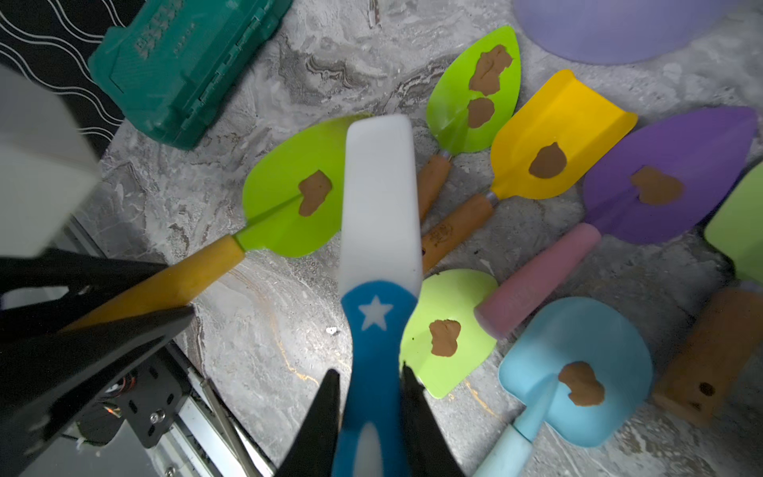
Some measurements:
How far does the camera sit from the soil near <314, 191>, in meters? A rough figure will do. The depth is 0.17 m.
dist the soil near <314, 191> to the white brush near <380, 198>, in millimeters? Estimated: 69 mm.
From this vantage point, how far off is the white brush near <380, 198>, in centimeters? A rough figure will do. The camera is 12 cm from the white brush near <380, 198>.
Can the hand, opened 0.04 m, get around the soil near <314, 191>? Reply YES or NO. YES
